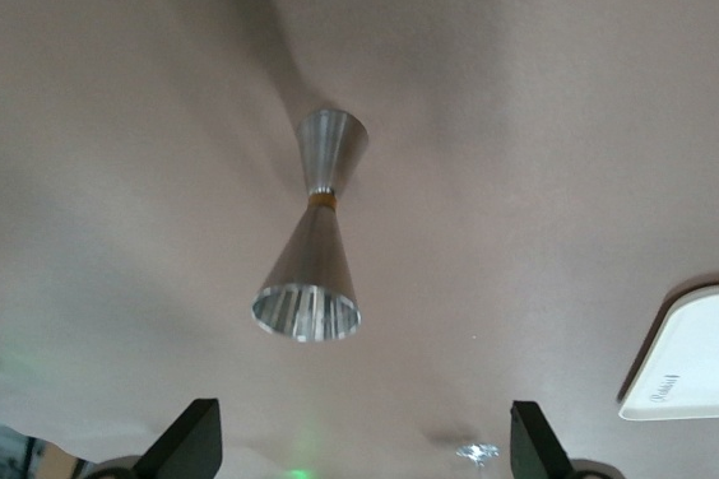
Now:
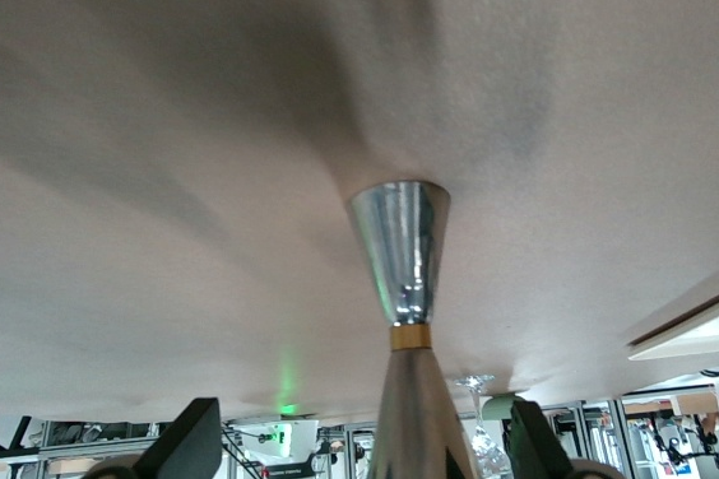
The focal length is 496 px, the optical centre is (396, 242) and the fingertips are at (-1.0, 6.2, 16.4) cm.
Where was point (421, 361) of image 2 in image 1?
[322, 214]
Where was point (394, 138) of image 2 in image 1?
[318, 71]
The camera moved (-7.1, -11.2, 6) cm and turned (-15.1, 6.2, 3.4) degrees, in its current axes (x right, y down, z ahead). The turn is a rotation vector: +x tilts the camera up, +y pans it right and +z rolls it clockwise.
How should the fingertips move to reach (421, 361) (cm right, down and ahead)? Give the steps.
Match in image 1: (322, 214)
Lens distortion: small
With the camera's turn undone = (322, 214) rotated by (15.1, -6.2, -3.4) degrees = (255, 82)
Disparity in y = 82 - 361 = -279 px
Pixels from centre = 82 - 242 = -160 px
Depth = (focal length * move down - pixels from centre * move ahead) / disparity = (496 * (-11.2) - (-160) * 6) / (-279) = (-5555.2 - (-960)) / (-279) = -4595.2 / (-279) = 16.5 cm
Right of the camera = (x - centre x) * depth / focal length = (421 - 396) * 16.5 / 496 = 0.8 cm
Down from the camera = (y - centre y) * depth / focal length = (361 - 242) * 16.5 / 496 = 4.0 cm
From the fingertips = (right, down, depth) - fingertips = (0.8, 4.0, 16.5) - (-1.0, 6.2, 16.4) = (1.8, -2.2, 0.1) cm
Would the fingertips close on that exact spot? no
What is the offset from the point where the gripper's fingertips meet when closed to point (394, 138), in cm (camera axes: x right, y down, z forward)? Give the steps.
Match in image 1: (318, 71)
Lens distortion: small
With the camera's turn undone = (318, 71) rotated by (15.1, -6.2, -3.4) degrees = (230, -94)
Disparity in y = -94 - 138 = -232 px
Pixels from centre = -94 - 242 = -336 px
Depth = (focal length * move down - pixels from centre * move ahead) / disparity = (496 * (-11.2) - (-336) * 6) / (-232) = (-5555.2 - (-2016)) / (-232) = -3539.2 / (-232) = 15.3 cm
Right of the camera = (x - centre x) * depth / focal length = (394 - 396) * 15.3 / 496 = -0.1 cm
Down from the camera = (y - centre y) * depth / focal length = (138 - 242) * 15.3 / 496 = -3.2 cm
From the fingertips = (right, down, depth) - fingertips = (-0.1, -3.2, 15.3) - (-1.0, 6.2, 16.4) = (0.9, -9.4, -1.1) cm
Would the fingertips close on that exact spot? no
